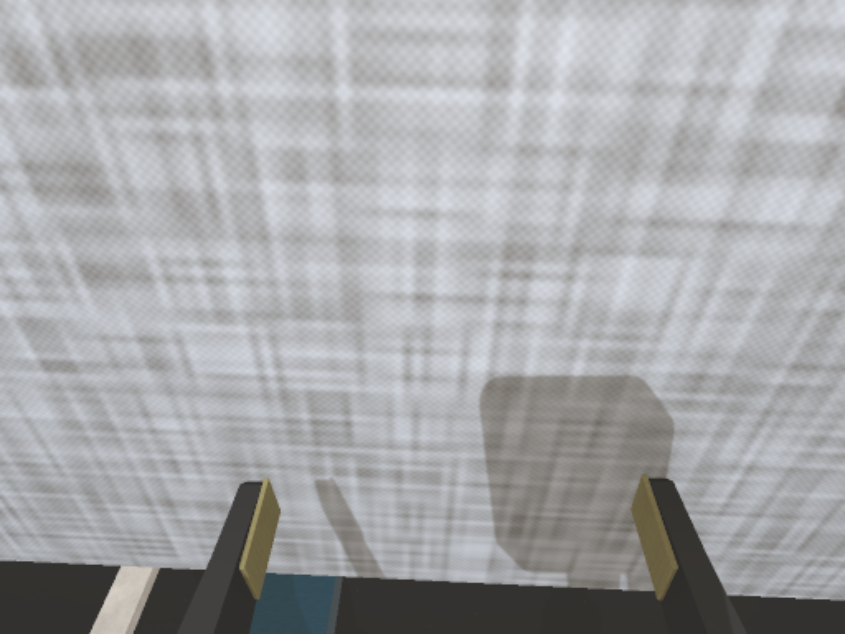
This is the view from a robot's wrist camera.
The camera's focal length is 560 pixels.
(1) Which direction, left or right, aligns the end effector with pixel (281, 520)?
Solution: left
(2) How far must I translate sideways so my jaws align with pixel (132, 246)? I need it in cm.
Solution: 5.9 centimetres to the left
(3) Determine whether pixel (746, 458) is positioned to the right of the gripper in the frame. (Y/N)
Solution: Y
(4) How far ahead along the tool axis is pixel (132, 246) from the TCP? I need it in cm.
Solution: 2.1 centimetres
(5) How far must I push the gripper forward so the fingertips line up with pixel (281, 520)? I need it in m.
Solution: 0.020 metres
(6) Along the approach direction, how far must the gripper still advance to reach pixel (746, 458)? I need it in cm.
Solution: 1.9 centimetres
